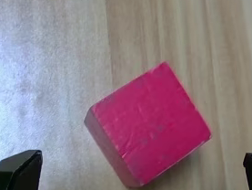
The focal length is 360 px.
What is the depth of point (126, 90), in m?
0.152
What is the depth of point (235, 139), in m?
0.192
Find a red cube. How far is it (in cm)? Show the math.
Position in the image: (147, 124)
Opposite edges: (122, 87), (173, 166)
Size in the image = √((173 - 122)² + (166 - 87)²) = 94 px
Real size ≈ 4.0 cm
Distance = focal length × real size / size in the image = 360 × 4.0 / 94 = 15.3 cm
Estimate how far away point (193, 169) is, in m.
0.188
